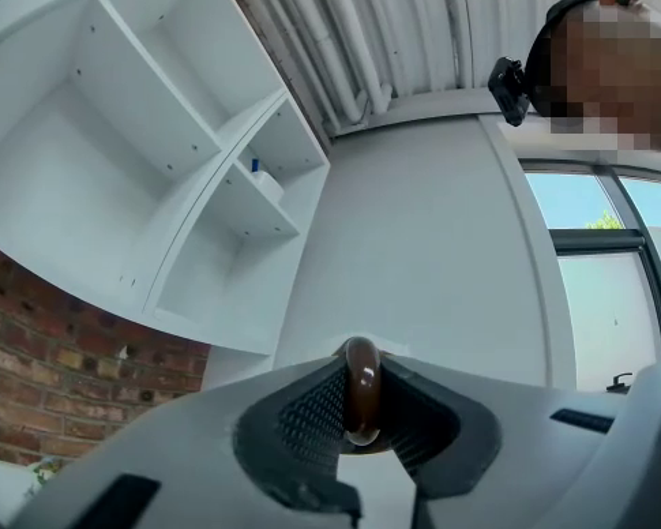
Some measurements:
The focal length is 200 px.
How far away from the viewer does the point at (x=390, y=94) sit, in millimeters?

1108mm.

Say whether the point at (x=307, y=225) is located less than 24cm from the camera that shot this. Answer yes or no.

No.

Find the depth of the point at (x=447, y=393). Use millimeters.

56mm.

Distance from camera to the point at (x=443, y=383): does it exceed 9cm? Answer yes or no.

No.

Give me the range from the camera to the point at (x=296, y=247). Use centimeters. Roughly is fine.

57cm.

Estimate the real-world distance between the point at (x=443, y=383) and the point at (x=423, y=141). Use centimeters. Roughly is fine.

138cm.

